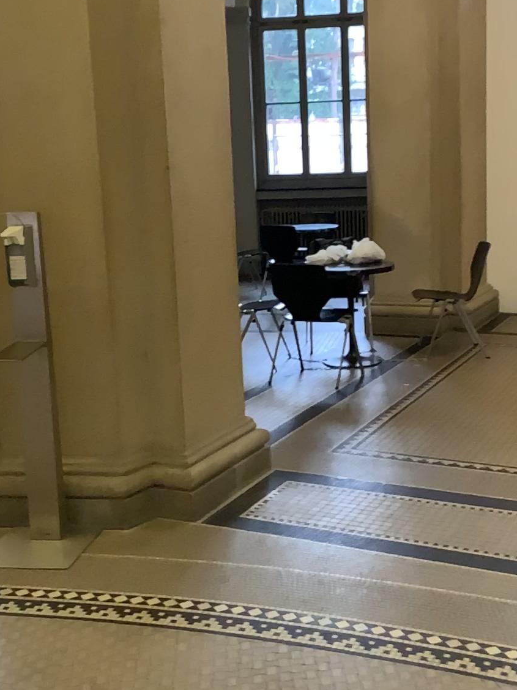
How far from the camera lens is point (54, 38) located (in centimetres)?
390

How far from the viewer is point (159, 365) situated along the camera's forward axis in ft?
13.8

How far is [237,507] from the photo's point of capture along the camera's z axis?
432 centimetres

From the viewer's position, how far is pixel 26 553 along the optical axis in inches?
155

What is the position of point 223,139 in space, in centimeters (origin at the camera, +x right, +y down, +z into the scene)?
(-16, -93, 443)

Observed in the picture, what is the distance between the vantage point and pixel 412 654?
302cm

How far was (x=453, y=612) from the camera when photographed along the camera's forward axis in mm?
3260

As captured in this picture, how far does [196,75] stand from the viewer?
4189 mm

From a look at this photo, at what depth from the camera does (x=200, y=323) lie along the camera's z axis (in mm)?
4348

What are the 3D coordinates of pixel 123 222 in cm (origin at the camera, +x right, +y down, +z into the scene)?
(-57, -51, 410)

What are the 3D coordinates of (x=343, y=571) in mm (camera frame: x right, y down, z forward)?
(313, 832, 3628)

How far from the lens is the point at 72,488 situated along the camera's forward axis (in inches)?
166
